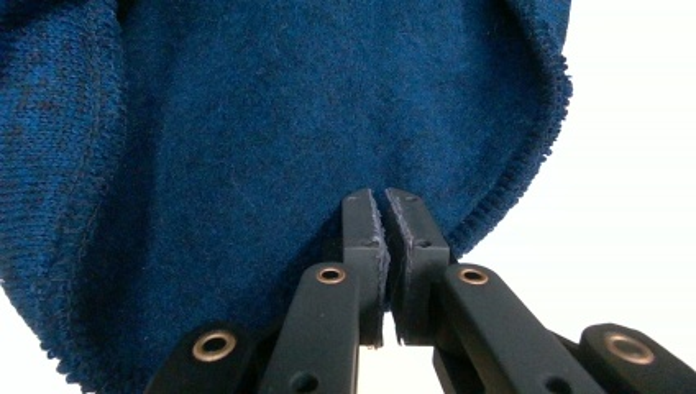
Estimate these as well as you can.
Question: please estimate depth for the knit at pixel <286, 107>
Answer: 4.2 in

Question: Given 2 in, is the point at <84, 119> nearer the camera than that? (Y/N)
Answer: N

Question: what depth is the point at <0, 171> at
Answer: 3.3 in

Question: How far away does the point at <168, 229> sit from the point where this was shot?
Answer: 4.1 in

